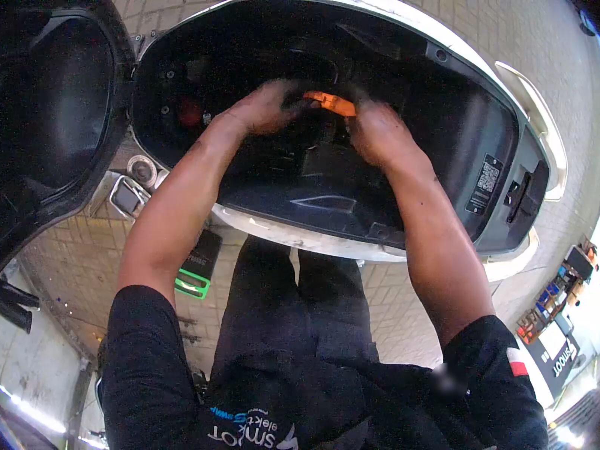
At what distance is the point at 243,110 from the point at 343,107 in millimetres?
148

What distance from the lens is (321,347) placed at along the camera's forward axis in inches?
15.40

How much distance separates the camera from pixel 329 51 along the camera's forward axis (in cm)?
30.0

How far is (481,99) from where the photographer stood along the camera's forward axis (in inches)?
7.52

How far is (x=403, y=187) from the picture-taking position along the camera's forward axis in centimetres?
23.4

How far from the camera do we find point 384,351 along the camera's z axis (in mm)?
2237

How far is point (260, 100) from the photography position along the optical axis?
0.273 m

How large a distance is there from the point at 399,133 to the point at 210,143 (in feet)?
0.750

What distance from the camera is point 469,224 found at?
25.7 centimetres

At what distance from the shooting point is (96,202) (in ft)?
2.929

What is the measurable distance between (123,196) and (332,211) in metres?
1.140

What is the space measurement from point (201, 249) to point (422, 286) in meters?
0.859

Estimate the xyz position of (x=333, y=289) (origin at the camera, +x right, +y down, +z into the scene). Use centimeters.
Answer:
(8.4, 16.2, 56.4)

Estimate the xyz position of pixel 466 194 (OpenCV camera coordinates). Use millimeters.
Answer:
(219, -39, 244)

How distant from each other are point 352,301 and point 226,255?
1.023m

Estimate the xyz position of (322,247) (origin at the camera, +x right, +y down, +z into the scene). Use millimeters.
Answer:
(33, 33, 336)

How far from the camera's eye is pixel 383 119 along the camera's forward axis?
241 millimetres
